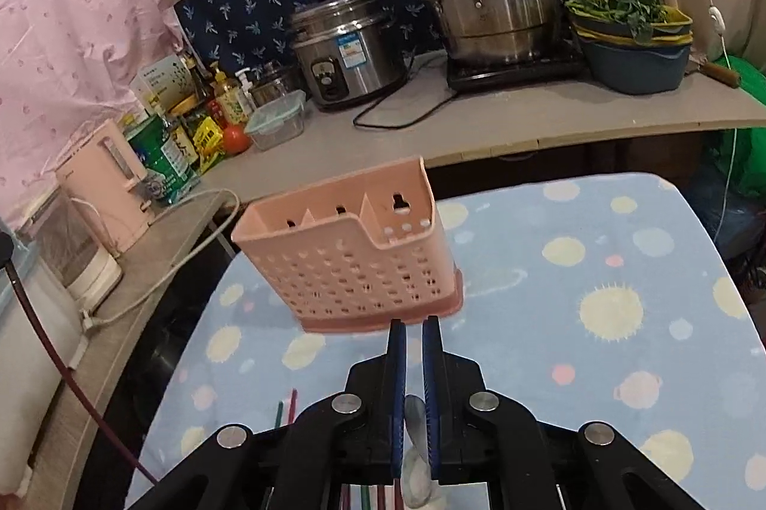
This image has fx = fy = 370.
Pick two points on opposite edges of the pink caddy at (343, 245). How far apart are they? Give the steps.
Actual size: about 15.8 cm
Edges: (325, 180), (368, 331)
Size in pixels = sqrt((368 - 325)^2 + (331 - 180)^2) = 157 px
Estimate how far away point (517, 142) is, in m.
0.509
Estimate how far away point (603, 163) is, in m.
0.638
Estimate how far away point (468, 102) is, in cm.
66.0
